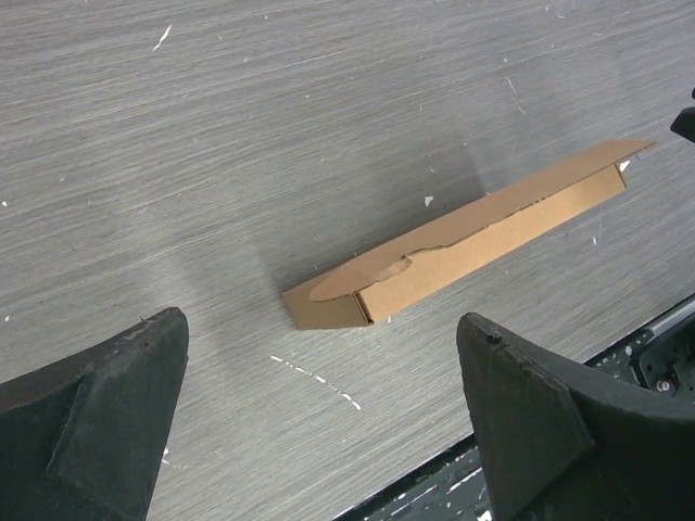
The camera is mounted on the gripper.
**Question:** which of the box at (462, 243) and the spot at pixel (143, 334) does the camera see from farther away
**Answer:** the box at (462, 243)

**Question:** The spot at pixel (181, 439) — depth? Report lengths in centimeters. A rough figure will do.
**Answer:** 31 centimeters

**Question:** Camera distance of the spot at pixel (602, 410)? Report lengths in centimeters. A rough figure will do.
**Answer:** 7 centimeters

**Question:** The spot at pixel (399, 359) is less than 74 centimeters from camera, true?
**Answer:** yes

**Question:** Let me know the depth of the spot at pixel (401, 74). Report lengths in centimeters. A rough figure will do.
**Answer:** 41 centimeters

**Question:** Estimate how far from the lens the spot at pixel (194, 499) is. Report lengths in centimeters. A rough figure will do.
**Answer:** 31 centimeters

